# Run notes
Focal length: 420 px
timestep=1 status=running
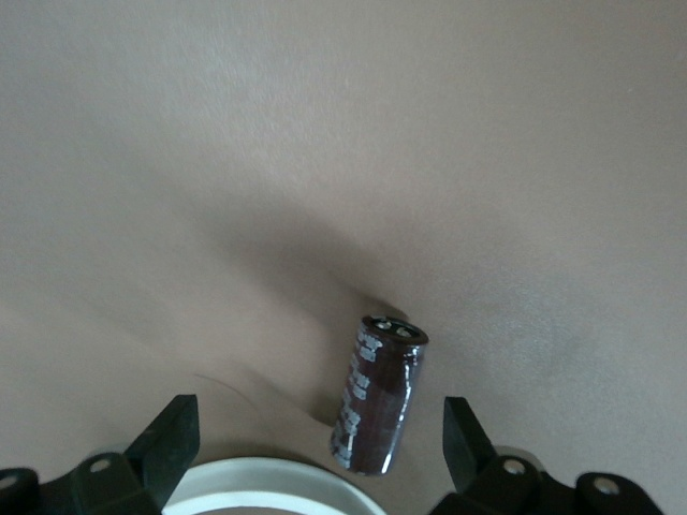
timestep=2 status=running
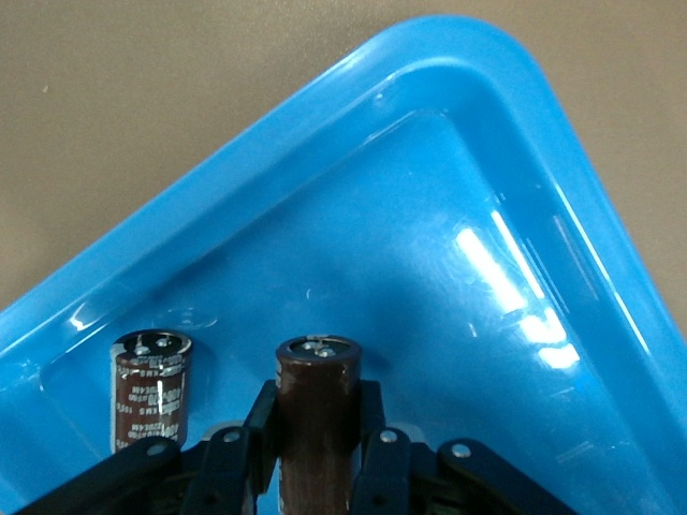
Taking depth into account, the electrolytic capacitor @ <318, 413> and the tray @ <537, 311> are 98 mm apart.
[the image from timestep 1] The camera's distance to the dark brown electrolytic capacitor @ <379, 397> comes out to 167 mm.
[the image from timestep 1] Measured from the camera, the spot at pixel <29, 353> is 189 mm away.
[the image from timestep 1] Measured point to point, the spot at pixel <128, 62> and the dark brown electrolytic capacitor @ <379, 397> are 169 mm apart.
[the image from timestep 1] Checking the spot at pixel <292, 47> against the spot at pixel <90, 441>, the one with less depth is the spot at pixel <292, 47>.
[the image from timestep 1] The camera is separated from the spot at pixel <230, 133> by 173 mm.
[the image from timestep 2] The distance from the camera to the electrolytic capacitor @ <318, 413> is 130 mm.
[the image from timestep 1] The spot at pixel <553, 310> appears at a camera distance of 190 mm.
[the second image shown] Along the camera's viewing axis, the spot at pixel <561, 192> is 126 mm out.
